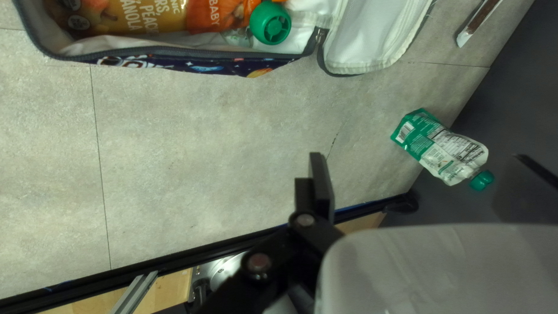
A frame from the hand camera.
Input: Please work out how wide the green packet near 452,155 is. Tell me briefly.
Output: Something like 7.2 cm.
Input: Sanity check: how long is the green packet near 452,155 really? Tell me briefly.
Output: close to 15.8 cm
